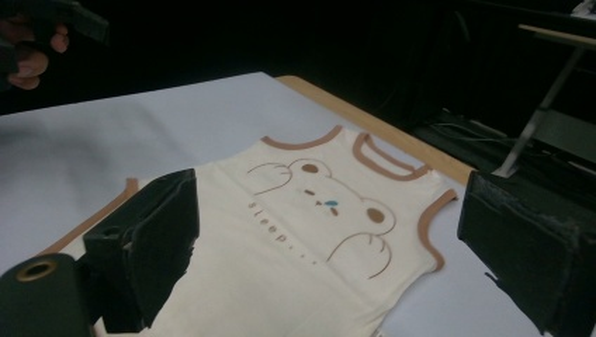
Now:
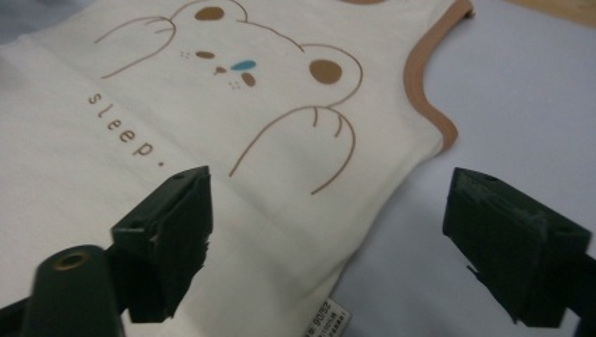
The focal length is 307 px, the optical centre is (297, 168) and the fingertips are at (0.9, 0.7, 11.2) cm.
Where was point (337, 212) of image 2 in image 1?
[382, 289]
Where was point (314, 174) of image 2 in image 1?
[370, 269]
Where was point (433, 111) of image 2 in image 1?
[432, 248]
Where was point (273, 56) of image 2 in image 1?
[347, 201]
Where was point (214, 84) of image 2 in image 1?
[316, 210]
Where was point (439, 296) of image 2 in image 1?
out of view
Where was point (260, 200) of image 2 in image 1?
[343, 276]
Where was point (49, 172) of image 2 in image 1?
[234, 240]
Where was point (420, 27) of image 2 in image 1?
[428, 200]
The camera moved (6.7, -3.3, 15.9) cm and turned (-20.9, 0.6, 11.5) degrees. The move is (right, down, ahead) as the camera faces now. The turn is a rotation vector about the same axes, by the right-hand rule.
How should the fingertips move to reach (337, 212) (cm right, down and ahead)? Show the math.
Match in image 1: (382, 289)
Lens distortion: small
With the camera's turn undone = (382, 289) rotated by (20.9, -0.6, -11.5) degrees = (384, 154)
Parallax in y = 154 - 212 = -58 px
Pixels from centre = 154 - 168 = -14 px
Depth = (focal length · move down - pixels from centre · move ahead) / parallax = (307 · (-3.3) - (-14) · 15.9) / (-58) = (-1013.1 - (-222.6)) / (-58) = -790.5 / (-58) = 13.6 cm
Right of the camera = (x - centre x) · depth / focal length = (337 - 297) · 13.6 / 307 = 1.8 cm
Down from the camera = (y - centre y) · depth / focal length = (212 - 168) · 13.6 / 307 = 1.9 cm
Offset = (right, down, depth) - fingertips = (1.8, 1.9, 13.6) - (0.9, 0.7, 11.2) = (0.9, 1.2, 2.4) cm
Between the fingers? no
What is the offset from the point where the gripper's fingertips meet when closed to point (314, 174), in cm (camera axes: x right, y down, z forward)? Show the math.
Match in image 1: (370, 269)
Lens distortion: small
With the camera's turn undone = (370, 269) rotated by (20.9, -0.6, -11.5) degrees = (371, 139)
Parallax in x = 371 - 314 = 57 px
Pixels from centre = 371 - 297 = 74 px
Depth = (focal length · move right - pixels from centre · move ahead) / parallax = (307 · 6.7 - 74 · 15.9) / 57 = (2056.9 - 1176.6) / 57 = 880.3 / 57 = 15.4 cm
Right of the camera = (x - centre x) · depth / focal length = (314 - 297) · 15.4 / 307 = 0.9 cm
Down from the camera = (y - centre y) · depth / focal length = (174 - 168) · 15.4 / 307 = 0.3 cm
Offset = (right, down, depth) - fingertips = (0.9, 0.3, 15.4) - (0.9, 0.7, 11.2) = (0.0, -0.4, 4.2) cm
Between the fingers? no
